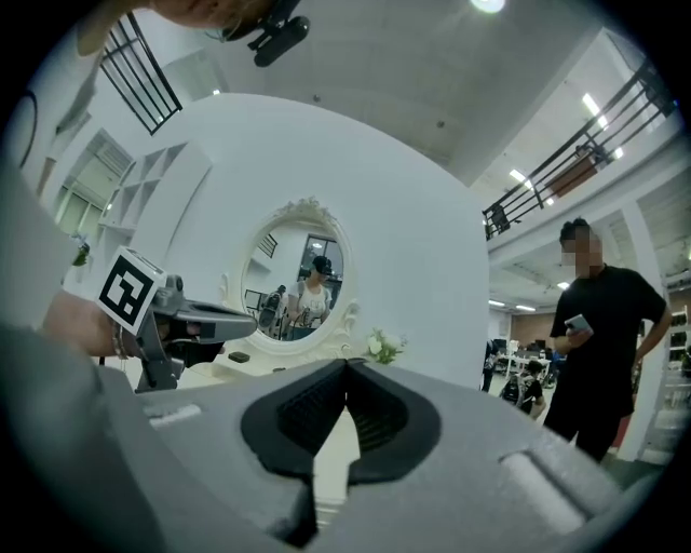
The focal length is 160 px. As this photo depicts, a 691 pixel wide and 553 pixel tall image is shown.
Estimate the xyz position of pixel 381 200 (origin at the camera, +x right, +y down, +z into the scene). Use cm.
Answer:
(18.6, -39.9, 80.2)

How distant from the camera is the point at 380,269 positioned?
721 mm

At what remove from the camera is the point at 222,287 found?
2.080ft

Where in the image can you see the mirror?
(303, 286)

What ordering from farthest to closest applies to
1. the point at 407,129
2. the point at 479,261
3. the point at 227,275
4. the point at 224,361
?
the point at 407,129 > the point at 479,261 > the point at 227,275 > the point at 224,361

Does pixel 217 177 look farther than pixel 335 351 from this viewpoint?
Yes

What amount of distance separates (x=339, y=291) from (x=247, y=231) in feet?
1.799

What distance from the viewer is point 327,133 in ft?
2.994

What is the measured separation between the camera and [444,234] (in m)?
0.787

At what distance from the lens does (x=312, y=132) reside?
0.910m

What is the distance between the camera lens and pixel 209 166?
83.0 centimetres

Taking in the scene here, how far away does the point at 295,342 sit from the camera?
60.7 centimetres

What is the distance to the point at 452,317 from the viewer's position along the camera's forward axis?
27.37 inches

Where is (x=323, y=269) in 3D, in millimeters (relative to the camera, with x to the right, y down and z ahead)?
(-104, -30, 731)

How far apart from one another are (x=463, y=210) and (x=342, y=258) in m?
0.828

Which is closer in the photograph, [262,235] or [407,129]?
[262,235]

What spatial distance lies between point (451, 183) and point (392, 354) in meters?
1.110

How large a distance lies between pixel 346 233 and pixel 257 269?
1.477ft
